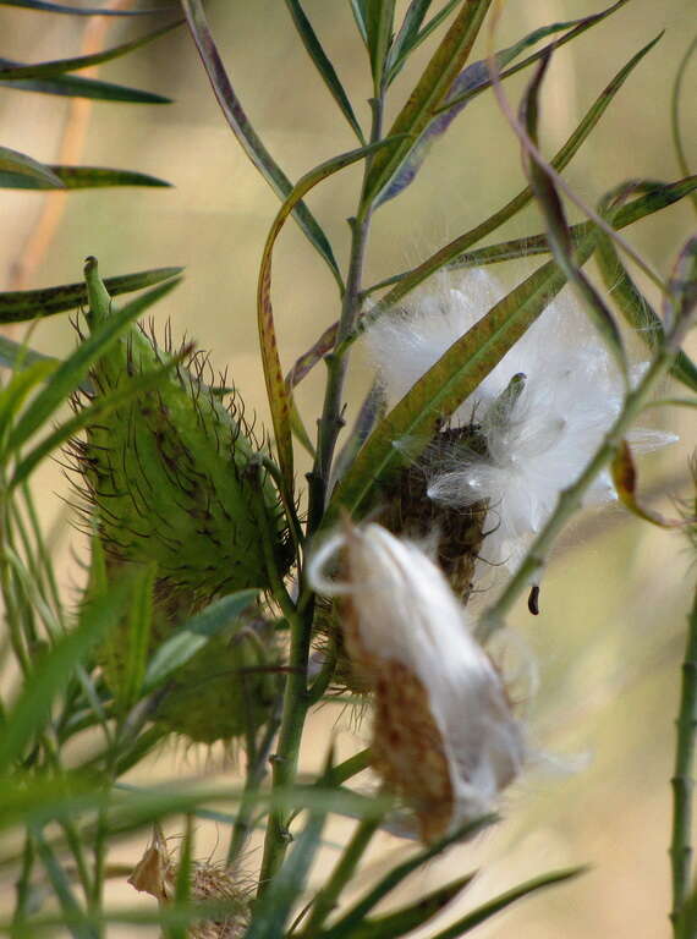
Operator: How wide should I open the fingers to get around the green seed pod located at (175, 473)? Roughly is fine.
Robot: about 3cm
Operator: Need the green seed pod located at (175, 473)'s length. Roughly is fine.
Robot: about 7cm
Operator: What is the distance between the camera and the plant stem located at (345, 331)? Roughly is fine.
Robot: about 30cm
